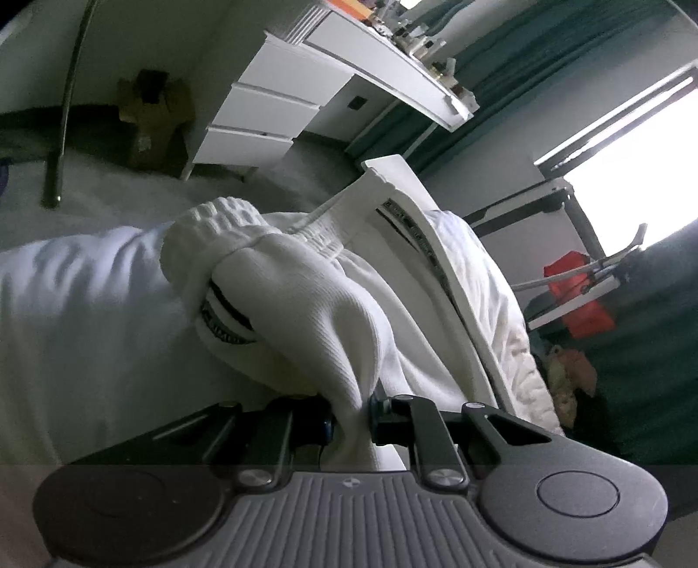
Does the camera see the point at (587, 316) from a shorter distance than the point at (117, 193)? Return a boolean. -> false
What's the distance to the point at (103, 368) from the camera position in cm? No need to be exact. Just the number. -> 16
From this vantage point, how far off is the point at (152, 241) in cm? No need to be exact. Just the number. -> 25
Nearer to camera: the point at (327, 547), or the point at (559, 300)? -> point at (327, 547)
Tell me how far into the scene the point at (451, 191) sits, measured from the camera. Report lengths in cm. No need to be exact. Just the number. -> 167
